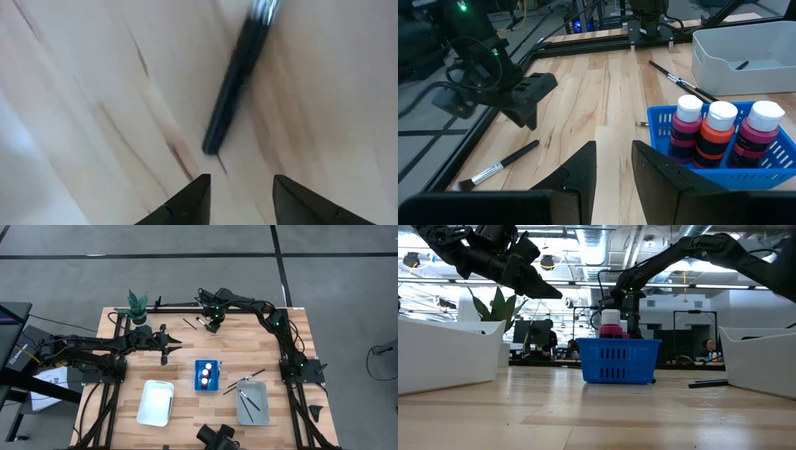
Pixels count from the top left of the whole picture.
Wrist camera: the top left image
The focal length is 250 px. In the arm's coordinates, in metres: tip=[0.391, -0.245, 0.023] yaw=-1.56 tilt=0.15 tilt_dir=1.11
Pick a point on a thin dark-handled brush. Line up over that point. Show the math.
Thin dark-handled brush: pixel (232, 86)
Going straight down, the gripper lands at: (245, 160)
Error right in the picture: about -0.007 m
Error up in the picture: about 0.040 m
Picture right, in the arm's axes = (cos(yaw), sin(yaw)) = (cos(-1.56), sin(-1.56)) = (0.011, -1.000)
Picture up, in the arm's axes = (-sin(yaw), cos(yaw)) = (1.000, 0.011)
Move = error right * picture right + error up * picture up = -0.007 * (0.011, -1.000) + 0.040 * (1.000, 0.011) = (0.040, 0.007) m
Target = tip + move = (0.391, -0.245) + (0.040, 0.007) = (0.431, -0.238) m
Length of the move = sqrt(0.040^2 + 0.007^2) = 0.041 m
Lined up already (within 0.02 m)? 0.041 >= 0.02, so no
